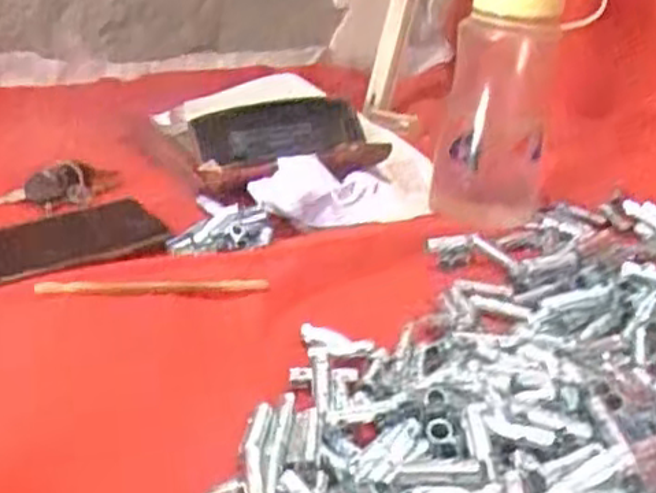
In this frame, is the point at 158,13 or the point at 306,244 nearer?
the point at 306,244

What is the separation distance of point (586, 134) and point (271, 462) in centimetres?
53.5

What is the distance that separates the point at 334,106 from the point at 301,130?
3.8 centimetres

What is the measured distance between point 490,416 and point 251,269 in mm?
204

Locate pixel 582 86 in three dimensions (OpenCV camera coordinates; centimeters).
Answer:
(24.1, -15.2, 81.0)

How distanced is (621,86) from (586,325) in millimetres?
347

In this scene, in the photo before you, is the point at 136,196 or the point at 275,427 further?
the point at 136,196

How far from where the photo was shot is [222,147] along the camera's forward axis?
30.69 inches

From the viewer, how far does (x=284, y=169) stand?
2.140 ft

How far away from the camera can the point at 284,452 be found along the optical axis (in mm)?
416

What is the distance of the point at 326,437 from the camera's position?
42.8 centimetres

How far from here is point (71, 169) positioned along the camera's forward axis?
668 millimetres

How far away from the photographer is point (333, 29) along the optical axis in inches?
37.46

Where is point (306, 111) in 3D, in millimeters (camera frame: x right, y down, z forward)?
(-21, -127, 781)

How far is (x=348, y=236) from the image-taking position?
61.2 cm

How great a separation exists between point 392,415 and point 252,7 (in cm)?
62.0

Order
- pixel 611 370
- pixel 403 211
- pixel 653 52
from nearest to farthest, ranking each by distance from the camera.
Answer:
pixel 611 370
pixel 403 211
pixel 653 52

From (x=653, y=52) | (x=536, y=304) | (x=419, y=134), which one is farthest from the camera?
(x=419, y=134)

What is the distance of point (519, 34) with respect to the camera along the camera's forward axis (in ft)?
2.13

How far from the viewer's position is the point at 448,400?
0.42 metres

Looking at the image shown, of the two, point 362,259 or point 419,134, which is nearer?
point 362,259

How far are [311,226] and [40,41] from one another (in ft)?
1.33

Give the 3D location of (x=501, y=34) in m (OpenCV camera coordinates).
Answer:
(0.132, -0.161, 0.644)
